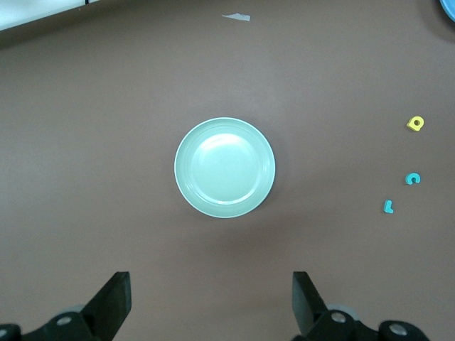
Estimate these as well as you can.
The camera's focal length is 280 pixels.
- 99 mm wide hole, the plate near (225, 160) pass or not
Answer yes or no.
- no
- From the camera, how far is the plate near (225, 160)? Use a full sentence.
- The plate near (225, 160) has a depth from the camera of 556 mm.
